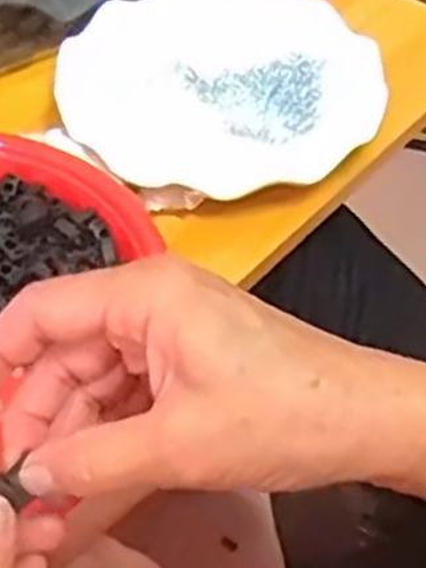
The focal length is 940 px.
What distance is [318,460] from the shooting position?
284mm

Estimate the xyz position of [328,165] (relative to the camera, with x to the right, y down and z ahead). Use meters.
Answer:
(0.060, -0.063, 0.495)

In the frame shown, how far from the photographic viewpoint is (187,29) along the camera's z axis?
57.3 cm

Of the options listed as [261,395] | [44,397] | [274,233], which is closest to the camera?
[261,395]

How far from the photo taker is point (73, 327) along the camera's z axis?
0.981 feet

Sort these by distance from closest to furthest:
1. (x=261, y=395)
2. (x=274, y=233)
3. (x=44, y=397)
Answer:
(x=261, y=395) < (x=44, y=397) < (x=274, y=233)

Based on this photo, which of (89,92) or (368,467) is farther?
(89,92)

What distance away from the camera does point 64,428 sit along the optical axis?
329 millimetres

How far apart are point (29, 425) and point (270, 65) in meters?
0.323

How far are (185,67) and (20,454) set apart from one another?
1.018ft

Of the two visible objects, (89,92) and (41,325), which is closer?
(41,325)

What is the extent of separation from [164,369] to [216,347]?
0.066 ft

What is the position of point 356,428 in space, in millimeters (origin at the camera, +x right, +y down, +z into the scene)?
(42, 42, 284)

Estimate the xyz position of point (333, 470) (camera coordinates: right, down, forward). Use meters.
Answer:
(0.035, 0.054, 0.285)

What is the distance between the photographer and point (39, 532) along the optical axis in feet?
1.051

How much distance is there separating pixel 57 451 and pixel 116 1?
1.172 feet

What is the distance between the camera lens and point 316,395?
28.2 centimetres

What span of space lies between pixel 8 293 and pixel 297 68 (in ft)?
0.758

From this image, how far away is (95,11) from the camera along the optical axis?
0.578 m

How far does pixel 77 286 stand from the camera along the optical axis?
0.973 feet

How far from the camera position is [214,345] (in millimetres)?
285

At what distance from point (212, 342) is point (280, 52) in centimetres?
33.1
